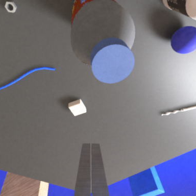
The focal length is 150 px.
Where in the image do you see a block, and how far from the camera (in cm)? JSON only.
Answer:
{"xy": [77, 107], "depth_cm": 34.0}

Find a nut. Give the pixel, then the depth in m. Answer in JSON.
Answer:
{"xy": [8, 8], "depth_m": 0.212}

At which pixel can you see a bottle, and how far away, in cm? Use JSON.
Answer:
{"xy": [98, 28], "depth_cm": 11.6}

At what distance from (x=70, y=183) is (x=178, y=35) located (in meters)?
0.661

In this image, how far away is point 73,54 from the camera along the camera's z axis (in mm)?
274

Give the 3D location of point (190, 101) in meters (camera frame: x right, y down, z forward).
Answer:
(0.228, 0.009, 0.392)

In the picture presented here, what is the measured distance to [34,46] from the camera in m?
0.255

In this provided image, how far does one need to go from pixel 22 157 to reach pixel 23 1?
0.451m

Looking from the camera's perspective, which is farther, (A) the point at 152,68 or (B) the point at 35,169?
(B) the point at 35,169

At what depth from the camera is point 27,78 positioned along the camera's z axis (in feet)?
0.964

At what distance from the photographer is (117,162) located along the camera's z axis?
1.854ft

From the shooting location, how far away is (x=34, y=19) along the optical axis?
0.750 feet

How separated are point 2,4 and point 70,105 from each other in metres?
0.214

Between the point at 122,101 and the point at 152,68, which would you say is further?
the point at 122,101

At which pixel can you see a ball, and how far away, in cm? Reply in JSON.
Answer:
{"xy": [186, 40], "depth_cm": 24.3}

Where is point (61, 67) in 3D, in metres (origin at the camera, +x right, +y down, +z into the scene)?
(-0.072, -0.060, 0.287)

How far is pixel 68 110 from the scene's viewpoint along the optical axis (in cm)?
36.3

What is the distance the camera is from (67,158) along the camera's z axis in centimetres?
51.1

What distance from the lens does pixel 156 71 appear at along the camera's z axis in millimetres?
320

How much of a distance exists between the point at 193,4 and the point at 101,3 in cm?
11.7
